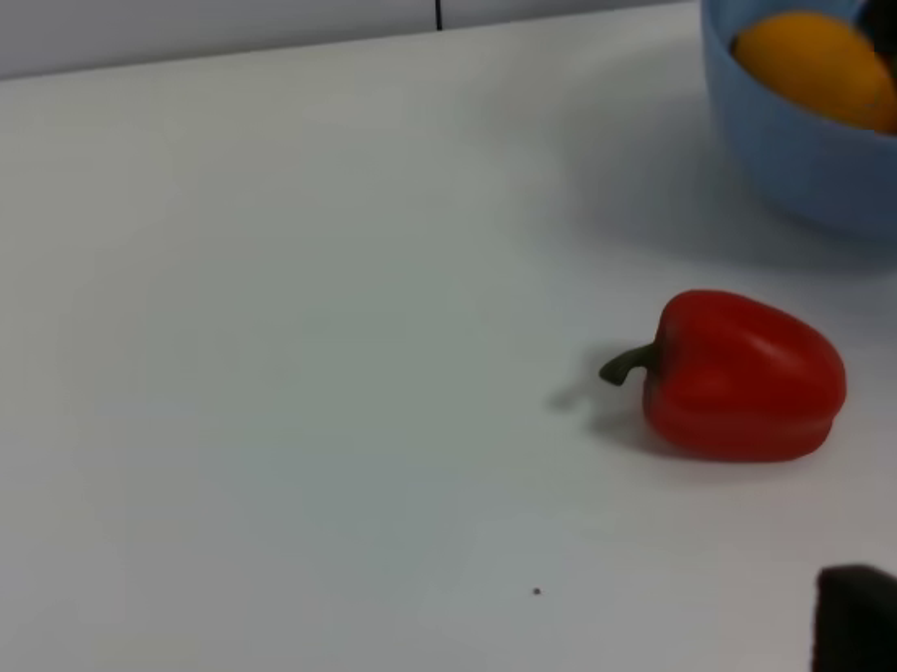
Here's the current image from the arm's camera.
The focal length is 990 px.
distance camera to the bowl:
46.0 cm
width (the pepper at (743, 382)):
9.0 cm
